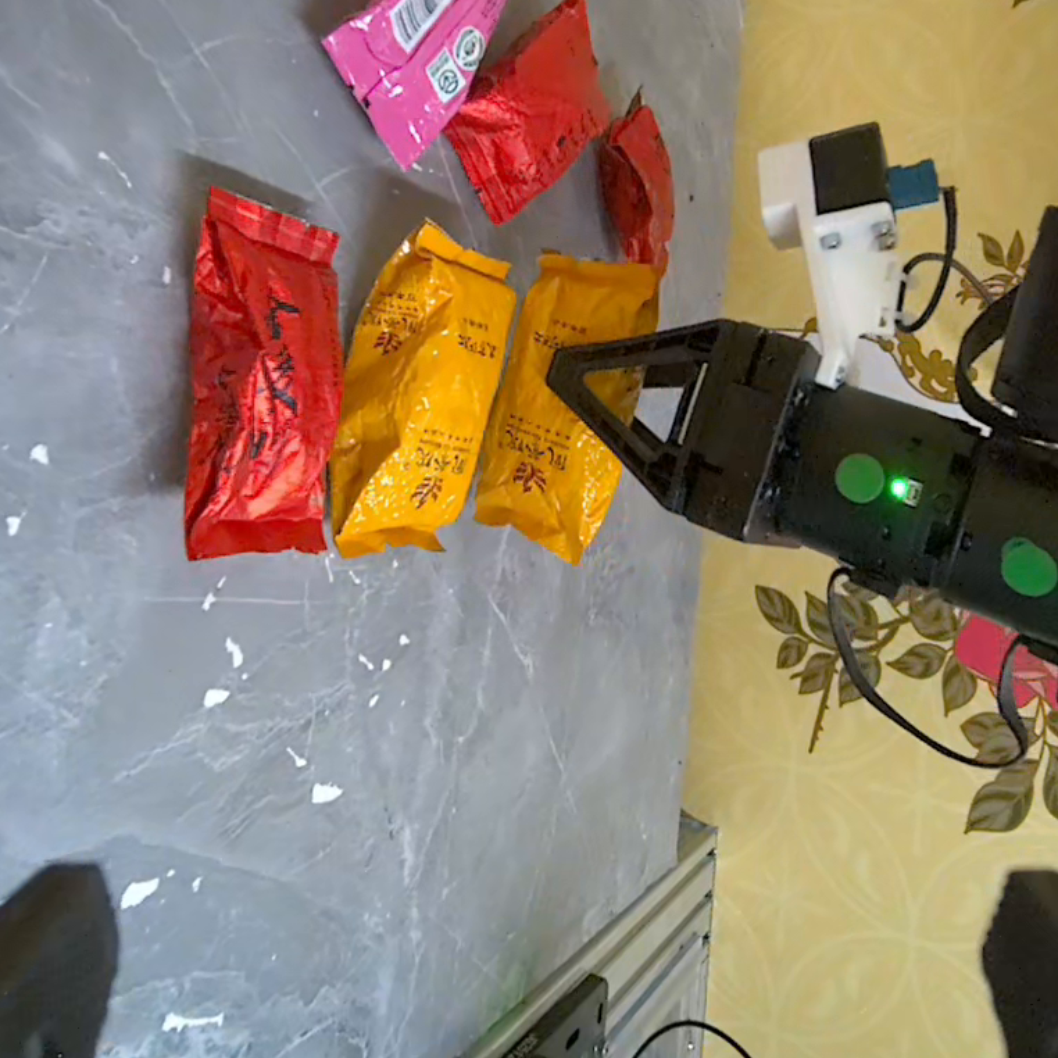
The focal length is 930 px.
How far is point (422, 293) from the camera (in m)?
0.327
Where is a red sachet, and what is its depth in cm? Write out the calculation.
Location: (264, 260)
Endpoints: (259, 551), (271, 210)
Size in the image = sqrt((271 - 259)^2 + (551 - 210)^2) = 341 px
Actual size ≈ 9.8 cm
Distance from the camera = focal length * actual size / size in the image = 930 * 9.8 / 341 = 26.7 cm
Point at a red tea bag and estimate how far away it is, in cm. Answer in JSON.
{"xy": [633, 167], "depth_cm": 49.4}
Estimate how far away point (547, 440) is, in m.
0.376
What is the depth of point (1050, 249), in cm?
27.8
